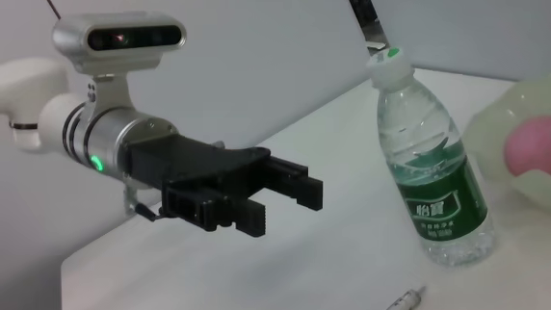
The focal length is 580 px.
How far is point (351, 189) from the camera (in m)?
0.668
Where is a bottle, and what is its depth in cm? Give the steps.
Position in the image: (429, 168)
Edges: (381, 50), (471, 262)
Size in pixels = sqrt((471 - 381)**2 + (262 - 50)**2) = 230 px
Physical size ~ 18.4 cm
Depth = focal length * physical size / size in pixels = 580 * 18.4 / 230 = 46.4 cm
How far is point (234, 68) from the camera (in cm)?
91.3
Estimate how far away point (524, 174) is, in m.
0.439
